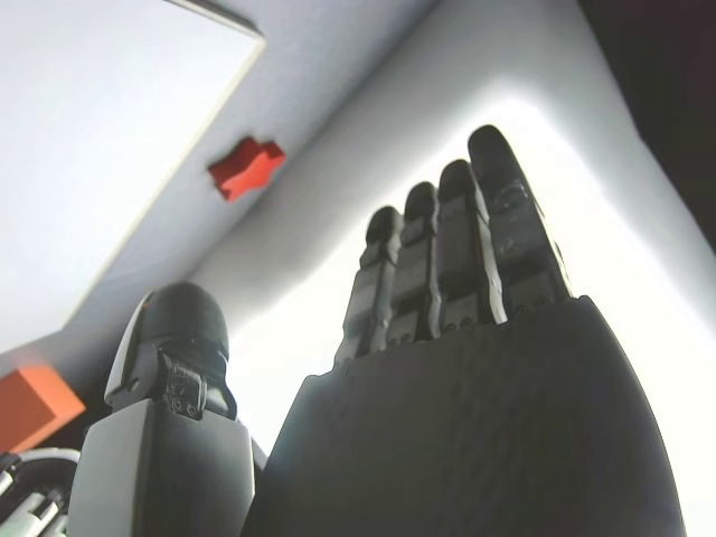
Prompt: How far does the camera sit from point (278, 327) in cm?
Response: 45.7

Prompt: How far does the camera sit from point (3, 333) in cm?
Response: 25.2

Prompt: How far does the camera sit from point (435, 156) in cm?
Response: 33.5

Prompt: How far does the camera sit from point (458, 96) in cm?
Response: 31.5

